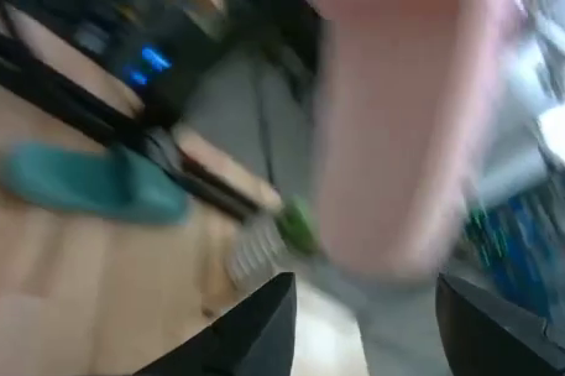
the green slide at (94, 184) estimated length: 25 centimetres
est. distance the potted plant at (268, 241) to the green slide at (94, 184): 26 centimetres
